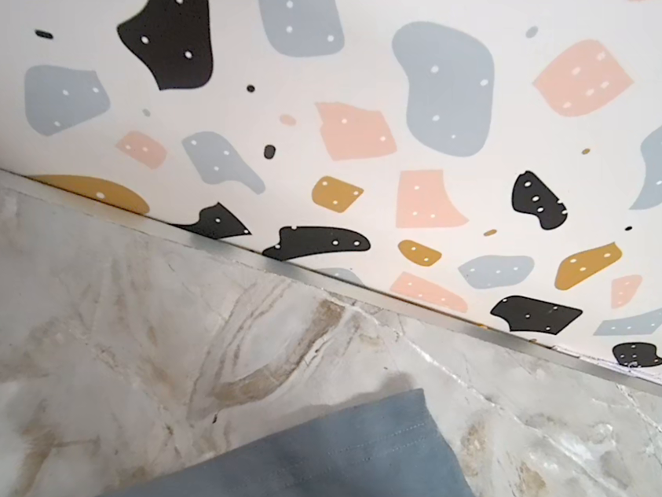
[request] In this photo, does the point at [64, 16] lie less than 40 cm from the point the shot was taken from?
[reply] Yes.
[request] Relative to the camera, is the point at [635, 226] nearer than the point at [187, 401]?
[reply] No.
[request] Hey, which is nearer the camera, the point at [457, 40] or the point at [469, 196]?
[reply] The point at [457, 40].
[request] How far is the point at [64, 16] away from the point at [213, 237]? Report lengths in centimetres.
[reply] 11.4 cm.
